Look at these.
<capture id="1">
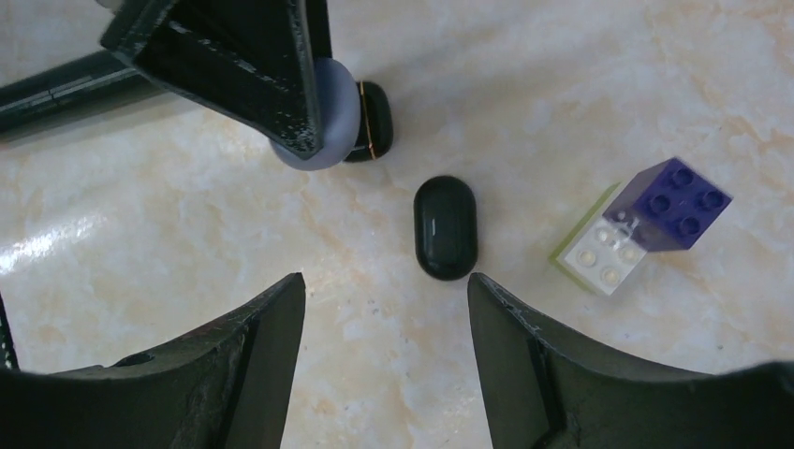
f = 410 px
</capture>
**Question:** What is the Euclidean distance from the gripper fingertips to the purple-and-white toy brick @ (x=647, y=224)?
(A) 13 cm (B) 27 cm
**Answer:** A

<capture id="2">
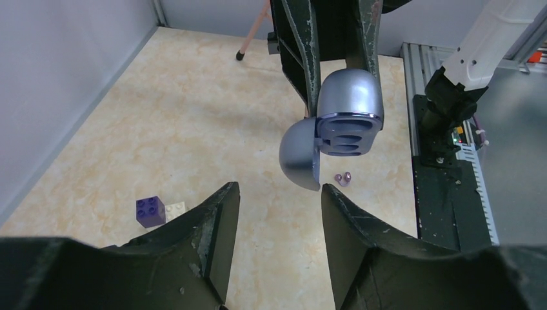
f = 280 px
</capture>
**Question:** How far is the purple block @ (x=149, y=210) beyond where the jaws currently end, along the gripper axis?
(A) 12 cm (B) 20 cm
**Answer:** A

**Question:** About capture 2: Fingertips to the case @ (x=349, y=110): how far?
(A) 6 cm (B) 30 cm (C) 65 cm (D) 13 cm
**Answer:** A

